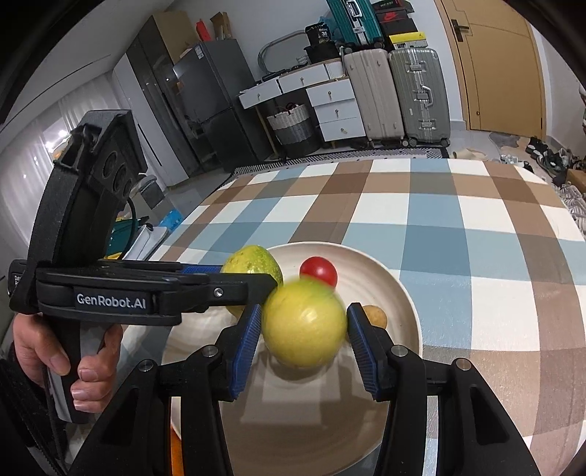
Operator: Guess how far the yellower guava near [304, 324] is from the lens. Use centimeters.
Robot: Roughly 9.6 centimeters.
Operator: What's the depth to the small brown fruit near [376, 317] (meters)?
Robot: That's 0.136 meters.
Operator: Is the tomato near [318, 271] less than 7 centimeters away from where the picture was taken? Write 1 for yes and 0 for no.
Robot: 0
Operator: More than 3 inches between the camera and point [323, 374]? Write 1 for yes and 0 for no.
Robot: 1
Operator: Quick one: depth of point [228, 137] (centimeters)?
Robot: I'd estimate 201.5 centimeters.
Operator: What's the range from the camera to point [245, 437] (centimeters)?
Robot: It's about 11.7 centimeters away.
